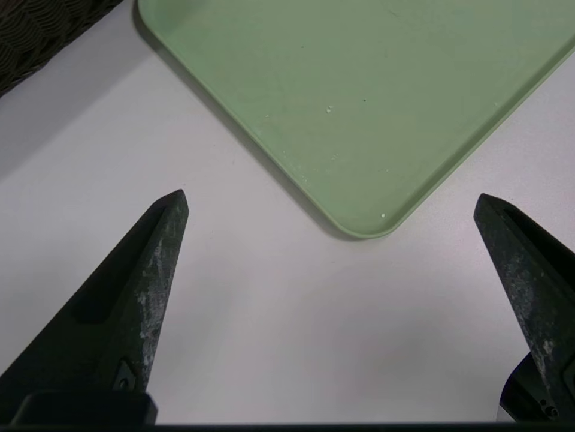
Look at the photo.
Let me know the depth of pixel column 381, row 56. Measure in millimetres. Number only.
310
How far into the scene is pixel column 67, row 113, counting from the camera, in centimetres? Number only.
29.4
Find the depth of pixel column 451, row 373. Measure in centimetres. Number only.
28.1
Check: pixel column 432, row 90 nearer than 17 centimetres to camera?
No.
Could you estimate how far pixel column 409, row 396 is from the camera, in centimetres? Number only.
27.8
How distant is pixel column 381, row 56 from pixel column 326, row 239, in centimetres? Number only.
15.5
